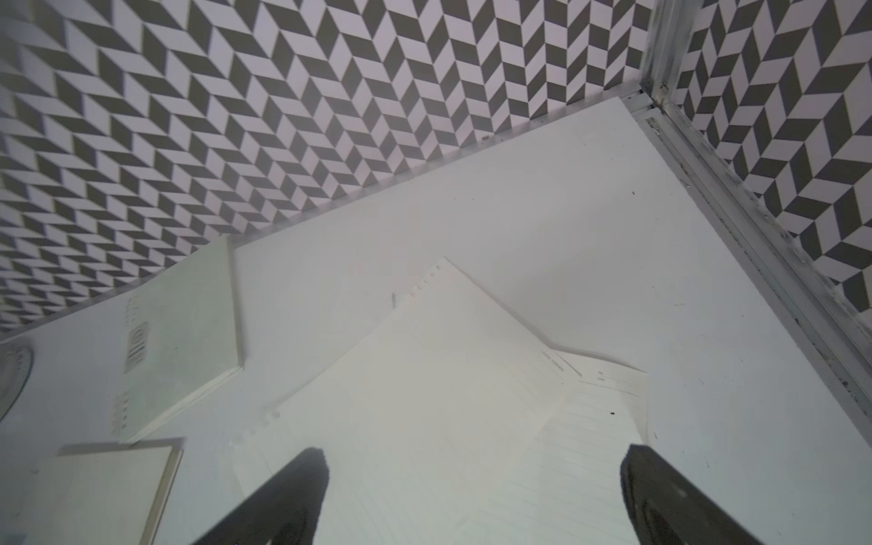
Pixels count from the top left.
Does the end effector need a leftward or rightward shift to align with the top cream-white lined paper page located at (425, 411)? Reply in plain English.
To line up with the top cream-white lined paper page located at (425, 411), the gripper must shift left.

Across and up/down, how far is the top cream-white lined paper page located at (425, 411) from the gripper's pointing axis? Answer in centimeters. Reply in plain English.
The sideways and vertical offset from the gripper's axis to the top cream-white lined paper page located at (425, 411) is 2.0 centimeters to the left and 12.3 centimeters down.

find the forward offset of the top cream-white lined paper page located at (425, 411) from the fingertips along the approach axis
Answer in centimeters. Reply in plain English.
The forward offset of the top cream-white lined paper page located at (425, 411) from the gripper's fingertips along the approach axis is 12.3 centimeters.

